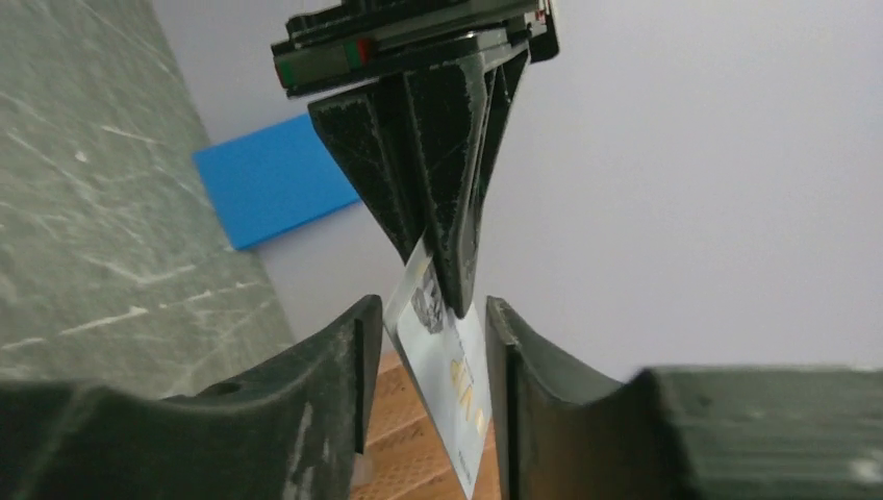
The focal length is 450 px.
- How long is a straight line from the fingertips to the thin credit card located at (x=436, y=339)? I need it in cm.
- Approximately 1.1 cm.
